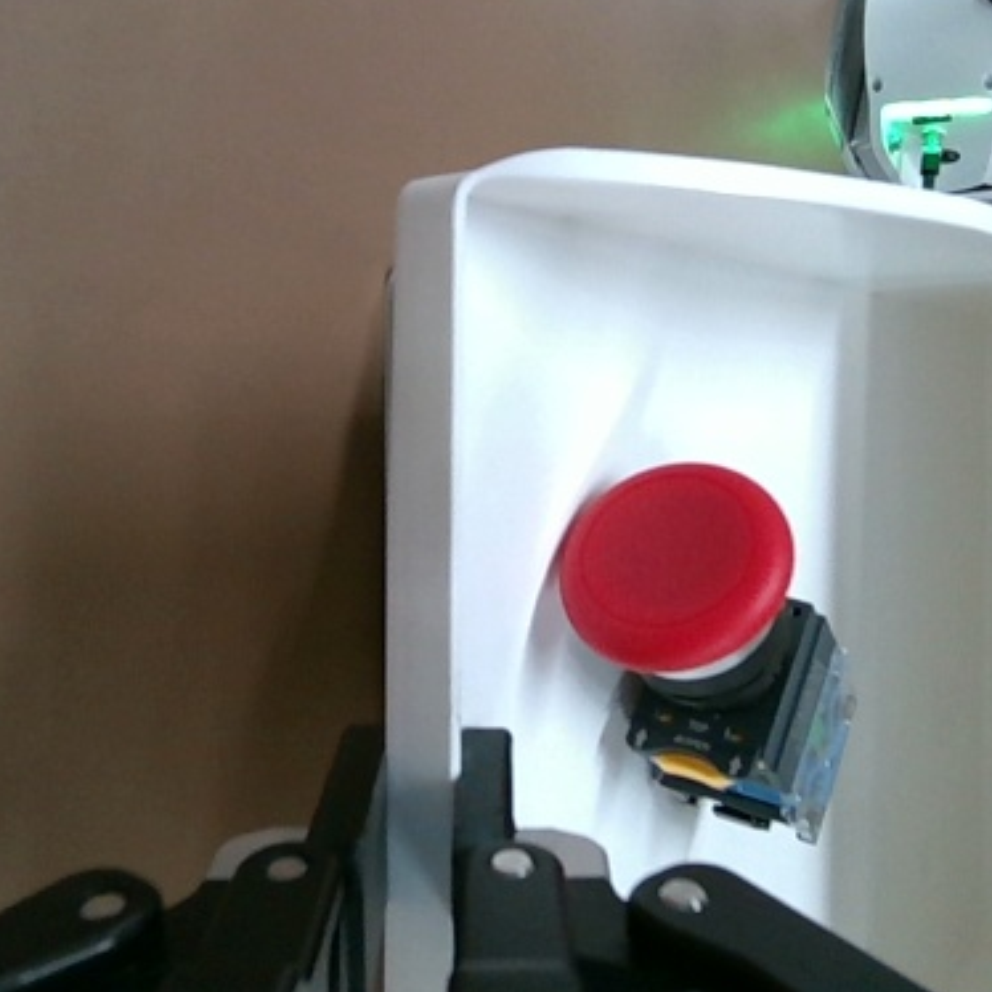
### Would the red-capped button at (680, 558) go between two walls 20 mm apart? Return a boolean.
false

